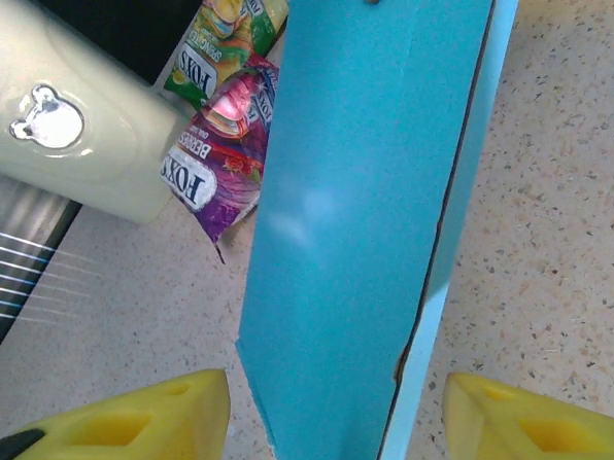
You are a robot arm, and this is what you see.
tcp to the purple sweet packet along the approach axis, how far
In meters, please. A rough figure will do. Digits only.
0.22
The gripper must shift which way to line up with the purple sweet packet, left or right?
left
